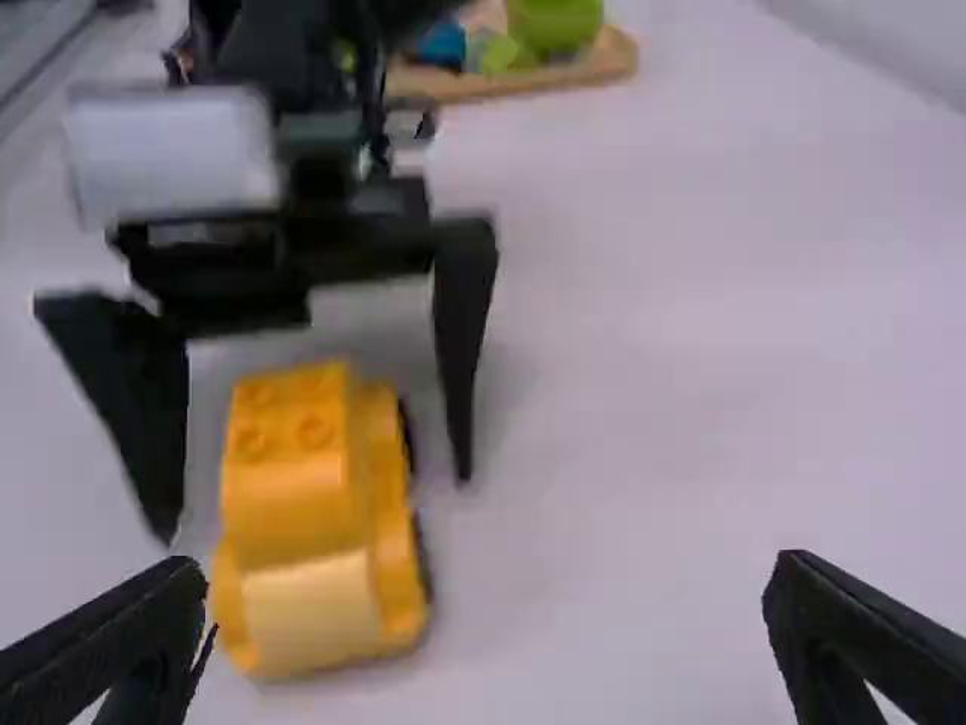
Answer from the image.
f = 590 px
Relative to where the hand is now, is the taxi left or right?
left
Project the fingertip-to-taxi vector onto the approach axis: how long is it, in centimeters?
4.8 cm
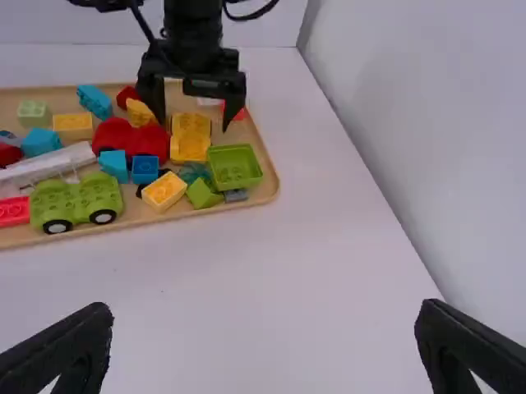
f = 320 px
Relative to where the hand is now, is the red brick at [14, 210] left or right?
left
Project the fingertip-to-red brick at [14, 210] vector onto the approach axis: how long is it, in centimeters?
25.0 cm
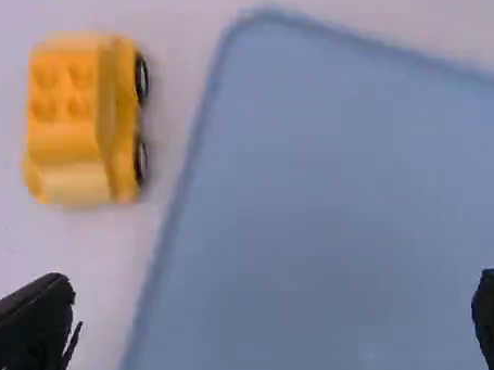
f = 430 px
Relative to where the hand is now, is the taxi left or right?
left
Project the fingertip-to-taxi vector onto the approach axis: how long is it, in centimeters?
12.0 cm
